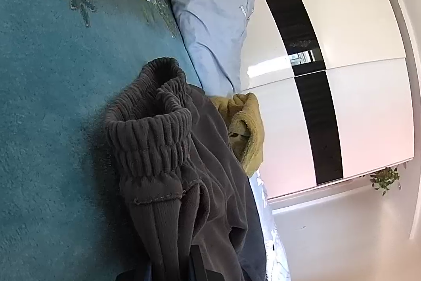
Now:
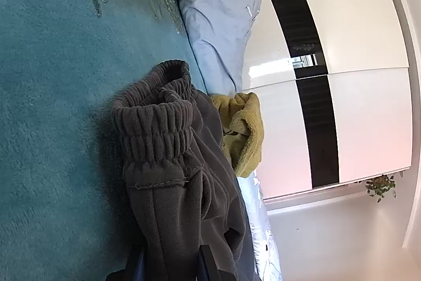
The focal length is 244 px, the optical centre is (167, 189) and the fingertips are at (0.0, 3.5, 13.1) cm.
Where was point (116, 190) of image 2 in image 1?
[111, 202]
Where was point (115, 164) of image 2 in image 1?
[109, 175]
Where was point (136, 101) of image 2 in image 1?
[128, 109]
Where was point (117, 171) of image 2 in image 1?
[112, 182]
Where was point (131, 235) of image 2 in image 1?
[127, 246]
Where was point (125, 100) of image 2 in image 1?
[118, 110]
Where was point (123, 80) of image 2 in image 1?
[116, 88]
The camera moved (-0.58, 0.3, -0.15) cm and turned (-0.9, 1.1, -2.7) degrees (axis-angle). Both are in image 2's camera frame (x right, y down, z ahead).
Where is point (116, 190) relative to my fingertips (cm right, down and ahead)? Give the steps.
Match in image 1: (111, 202)
Lens distortion: small
With the camera's turn undone = (111, 202) rotated by (0.9, -1.1, 2.7) degrees = (106, 195)
Disparity in x = 106 - 116 = -10 px
Pixels from centre = 106 - 167 = -61 px
Depth = (focal length * move right - pixels from centre * move ahead) / disparity = (244 * (-0.58) - (-61) * (-0.15)) / (-10) = (-141.52 - 9.15) / (-10) = -150.67 / (-10) = 15.1 cm
Right of the camera = (x - centre x) * depth / focal length = (116 - 167) * 15.1 / 244 = -3.2 cm
Down from the camera = (y - centre y) * depth / focal length = (190 - 189) * 15.1 / 244 = 0.1 cm
From the fingertips = (right, down, depth) - fingertips = (-3.2, 0.1, 15.1) - (0.0, 3.5, 13.1) = (-3.2, -3.4, 2.0) cm
If I closed now, would that point be between the fingertips? no
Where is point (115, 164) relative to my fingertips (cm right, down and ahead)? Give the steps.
Match in image 1: (109, 175)
Lens distortion: small
With the camera's turn undone = (109, 175) rotated by (0.9, -1.1, 2.7) degrees = (105, 168)
Disparity in x = 105 - 115 = -10 px
Pixels from centre = 105 - 167 = -62 px
Depth = (focal length * move right - pixels from centre * move ahead) / disparity = (244 * (-0.58) - (-62) * (-0.15)) / (-10) = (-141.52 - 9.3) / (-10) = -150.82 / (-10) = 15.1 cm
Right of the camera = (x - centre x) * depth / focal length = (115 - 167) * 15.1 / 244 = -3.2 cm
Down from the camera = (y - centre y) * depth / focal length = (164 - 189) * 15.1 / 244 = -1.5 cm
From the fingertips = (right, down, depth) - fingertips = (-3.2, -1.5, 15.1) - (0.0, 3.5, 13.1) = (-3.2, -5.0, 2.0) cm
If I closed now, would that point be between the fingertips? no
